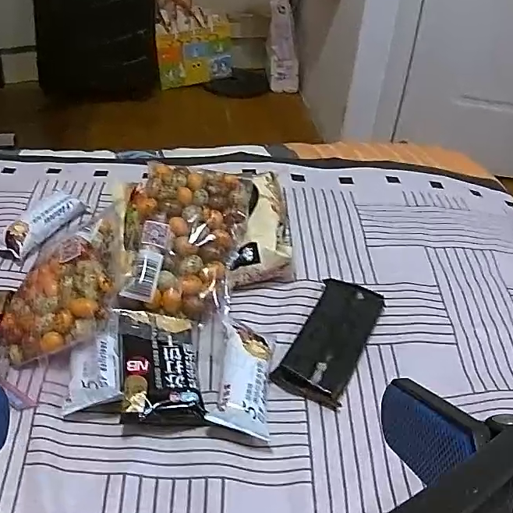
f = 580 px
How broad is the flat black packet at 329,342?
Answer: The physical width of the flat black packet at 329,342 comes out to 5.1 cm.
